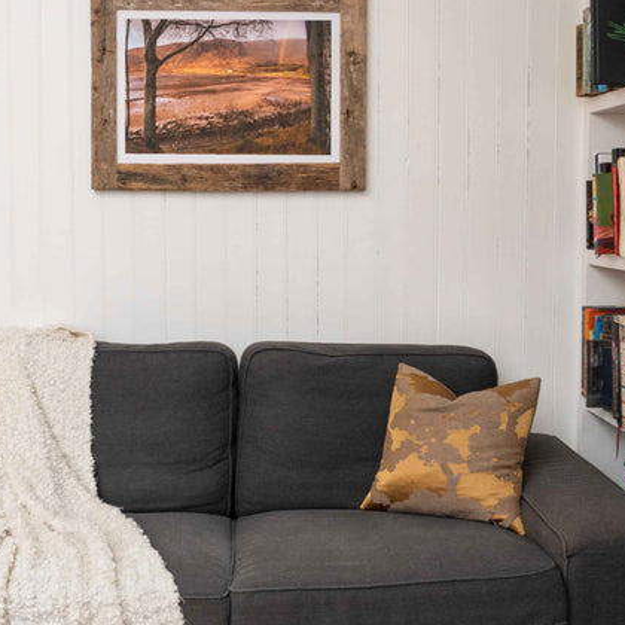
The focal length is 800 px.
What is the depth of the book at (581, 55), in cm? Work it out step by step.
Opposite edges: (580, 23), (582, 97)
Real size ≈ 24.0 cm
Size in pixels = √((582 − 580)² + (97 − 23)²) = 74 px
Depth = focal length × real size ÷ size in pixels = 800 × 24.0 ÷ 74 = 259.5 cm
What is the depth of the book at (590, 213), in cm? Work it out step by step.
Opposite edges: (589, 179), (590, 249)
Real size ≈ 22.8 cm
Size in pixels = √((590 − 589)² + (249 − 179)²) = 70 px
Depth = focal length × real size ÷ size in pixels = 800 × 22.8 ÷ 70 = 260.6 cm
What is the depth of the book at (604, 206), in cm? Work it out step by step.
Opposite edges: (603, 171), (605, 253)
Real size ≈ 25.3 cm
Size in pixels = √((605 − 603)² + (253 − 171)²) = 82 px
Depth = focal length × real size ÷ size in pixels = 800 × 25.3 ÷ 82 = 246.8 cm
